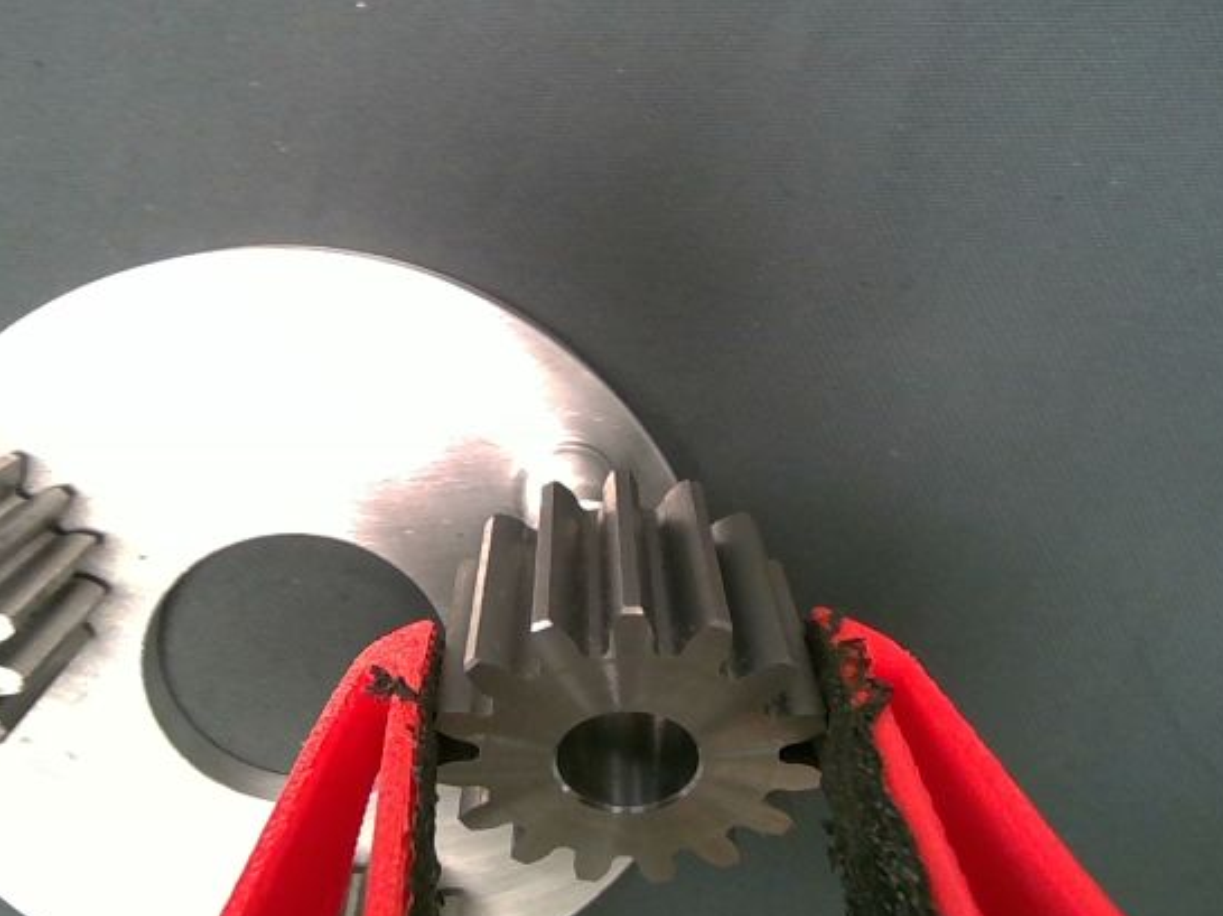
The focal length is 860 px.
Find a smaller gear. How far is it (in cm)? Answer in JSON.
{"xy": [626, 704], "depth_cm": 8.4}
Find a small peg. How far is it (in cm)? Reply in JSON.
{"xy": [572, 462], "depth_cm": 13.2}
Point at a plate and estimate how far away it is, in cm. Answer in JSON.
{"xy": [312, 406], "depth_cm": 13.1}
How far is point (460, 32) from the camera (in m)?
0.13
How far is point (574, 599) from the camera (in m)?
0.09
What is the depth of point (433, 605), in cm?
14.2
